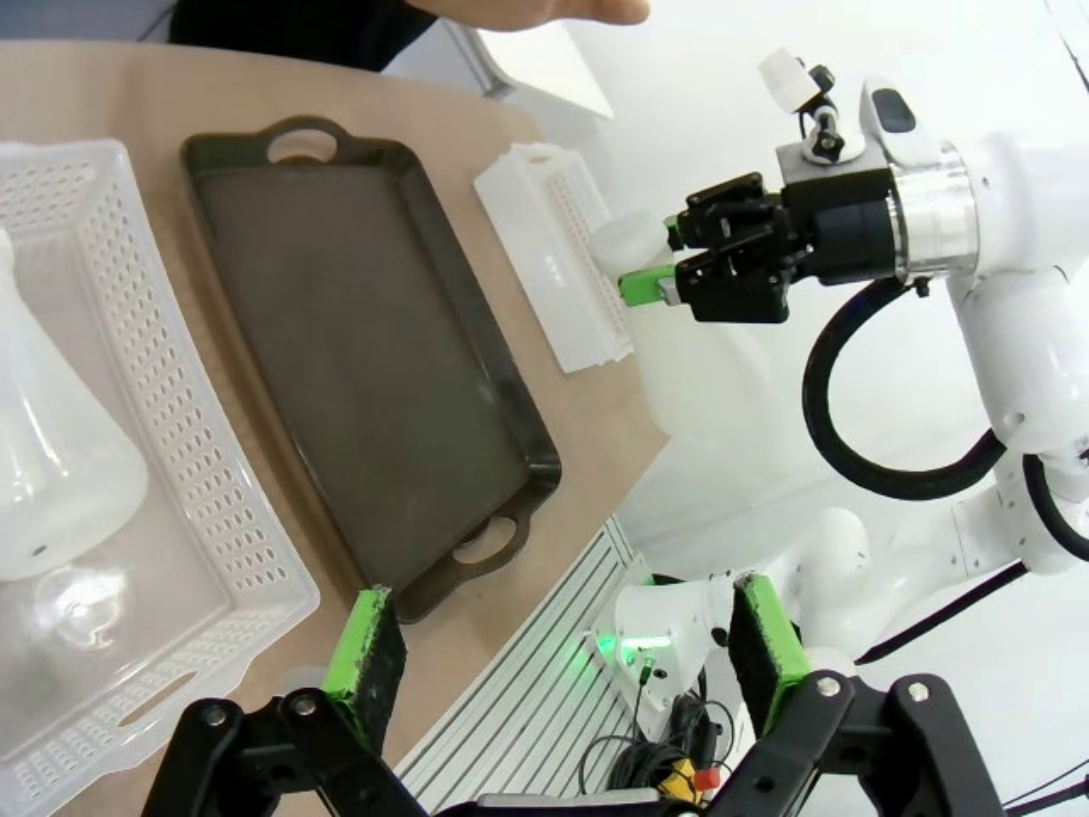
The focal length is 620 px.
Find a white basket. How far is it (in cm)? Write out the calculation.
Pixel: (569, 290)
Opposite edges: (516, 145), (618, 359)
Span in pixels = √((618 - 516)² + (359 - 145)²) = 237 px
True span ≈ 28.7 cm
Distance from the camera = focal length × true span / span in pixels = 620 × 28.7 / 237 = 75.1 cm
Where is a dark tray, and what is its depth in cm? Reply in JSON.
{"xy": [402, 400], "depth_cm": 50.9}
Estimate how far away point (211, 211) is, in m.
0.40
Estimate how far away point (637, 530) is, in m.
1.93
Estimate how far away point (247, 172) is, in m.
0.43
